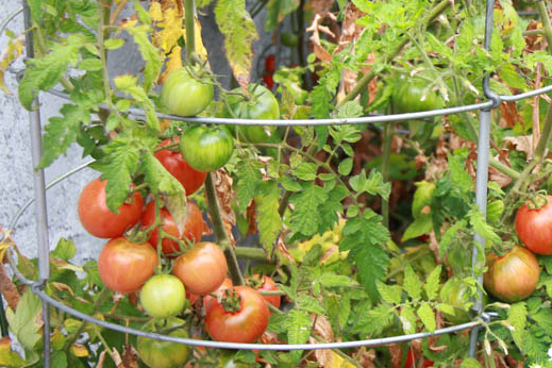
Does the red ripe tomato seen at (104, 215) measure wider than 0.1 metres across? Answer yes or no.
No
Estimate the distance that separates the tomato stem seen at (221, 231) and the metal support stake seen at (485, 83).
0.32 metres
